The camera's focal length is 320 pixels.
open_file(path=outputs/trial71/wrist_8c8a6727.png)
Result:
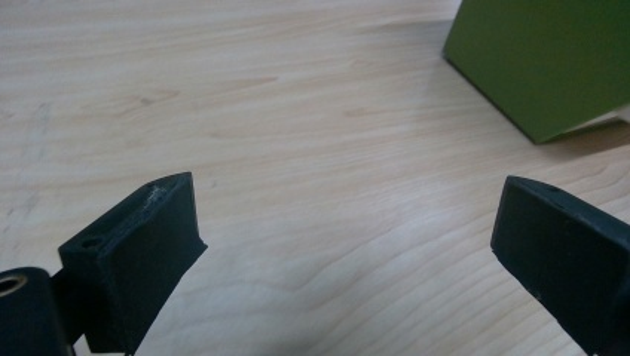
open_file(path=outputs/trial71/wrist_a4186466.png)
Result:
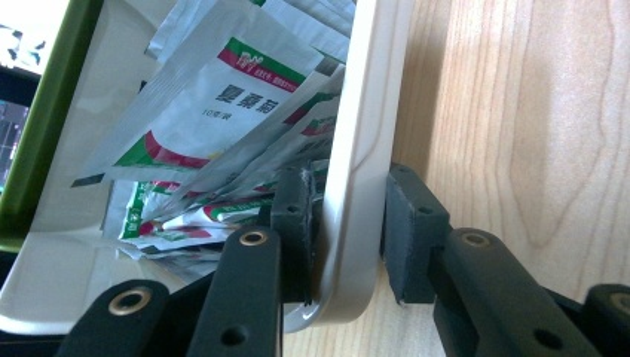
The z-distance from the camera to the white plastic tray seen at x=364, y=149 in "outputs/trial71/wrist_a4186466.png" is 8.7 centimetres.
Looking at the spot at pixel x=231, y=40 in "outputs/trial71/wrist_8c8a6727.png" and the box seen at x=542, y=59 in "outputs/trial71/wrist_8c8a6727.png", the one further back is the spot at pixel x=231, y=40 in "outputs/trial71/wrist_8c8a6727.png".
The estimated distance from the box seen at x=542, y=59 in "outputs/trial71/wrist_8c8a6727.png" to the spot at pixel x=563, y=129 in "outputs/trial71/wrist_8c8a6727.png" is 4.6 centimetres.
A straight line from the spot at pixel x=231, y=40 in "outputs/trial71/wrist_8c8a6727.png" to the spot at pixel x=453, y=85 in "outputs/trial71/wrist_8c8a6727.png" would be 19.0 centimetres long.
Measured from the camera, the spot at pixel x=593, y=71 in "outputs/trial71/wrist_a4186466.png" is 8.7 centimetres away.
